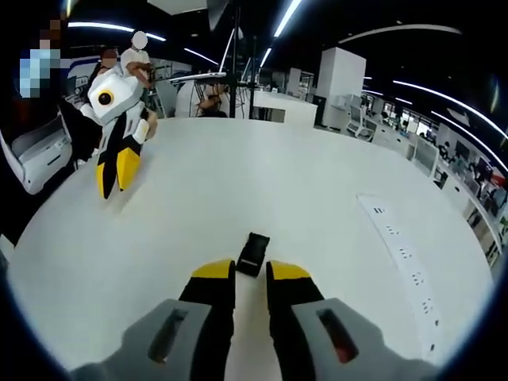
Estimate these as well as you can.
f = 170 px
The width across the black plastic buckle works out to 0.02 metres.
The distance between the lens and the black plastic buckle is 0.14 metres.
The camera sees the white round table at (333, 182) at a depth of 0.28 metres.
